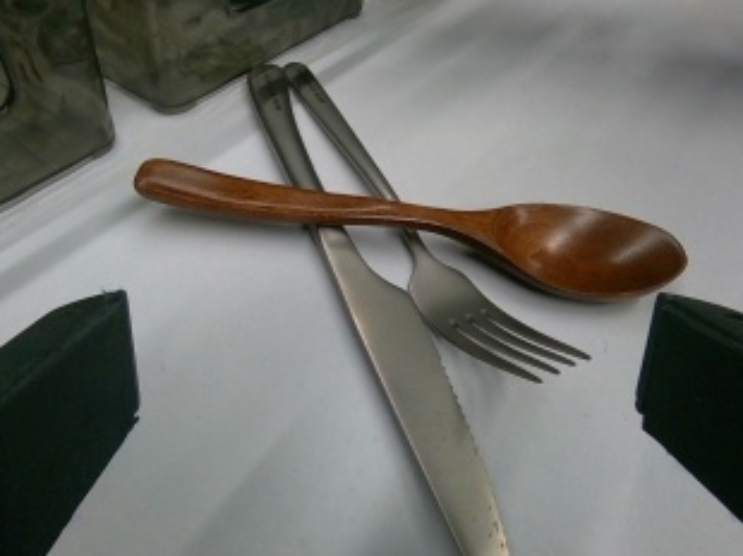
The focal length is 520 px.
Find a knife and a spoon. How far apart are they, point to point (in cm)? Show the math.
Knife: pixel (394, 334), depth: about 15.5 cm
Spoon: pixel (586, 252), depth: about 17.4 cm
Gap across the image: about 7.1 cm
Depth gap = 17.4 - 15.5 = 1.9 cm
Total distance = sqrt(gap across the image^2 + depth gap^2) = sqrt(7.1^2 + 1.9^2) = 7.3 cm
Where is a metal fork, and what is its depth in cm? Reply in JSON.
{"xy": [475, 327], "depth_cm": 16.0}
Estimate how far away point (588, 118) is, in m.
0.255
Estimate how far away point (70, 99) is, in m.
0.175
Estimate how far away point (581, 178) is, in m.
0.223
